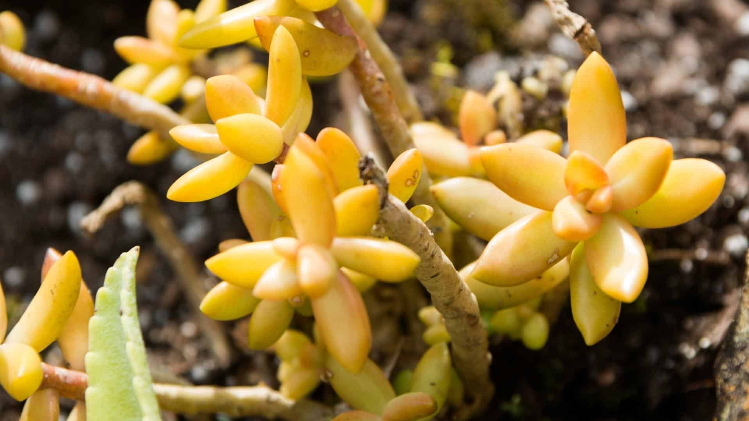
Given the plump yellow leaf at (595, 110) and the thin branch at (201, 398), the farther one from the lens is the thin branch.
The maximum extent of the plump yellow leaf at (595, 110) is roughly 2.6 centimeters.
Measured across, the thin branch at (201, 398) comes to 0.7 centimeters.
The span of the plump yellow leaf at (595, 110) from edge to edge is 1.2 centimeters.
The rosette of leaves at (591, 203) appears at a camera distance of 22.1 centimeters.
